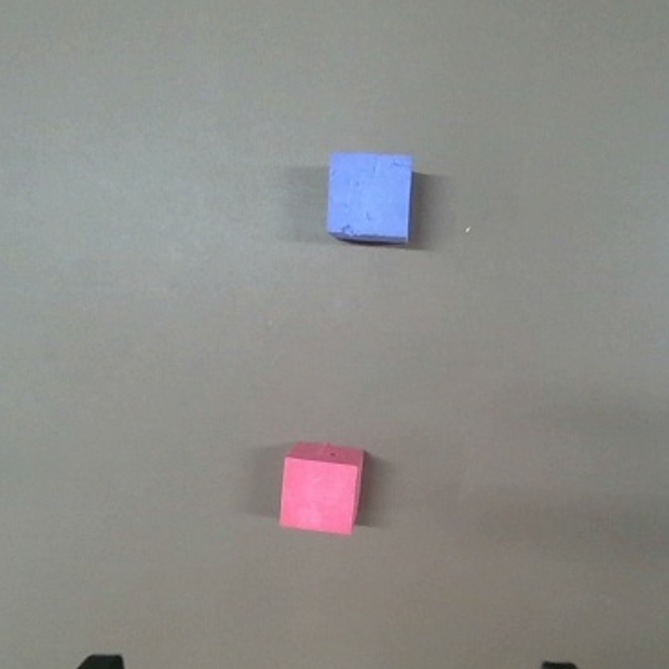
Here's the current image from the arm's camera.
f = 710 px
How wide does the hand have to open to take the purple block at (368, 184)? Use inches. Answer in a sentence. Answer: The width of the purple block at (368, 184) is 2.4 in.
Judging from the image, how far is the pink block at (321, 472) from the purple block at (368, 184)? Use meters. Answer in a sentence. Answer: A straight line from the pink block at (321, 472) to the purple block at (368, 184) would be 0.224 m long.
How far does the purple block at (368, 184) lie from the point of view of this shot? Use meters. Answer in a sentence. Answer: The estimated depth of the purple block at (368, 184) from the camera is 0.521 m.
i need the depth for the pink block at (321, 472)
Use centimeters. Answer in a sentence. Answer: Relative to the camera, the pink block at (321, 472) sits at a depth of 56.6 cm.
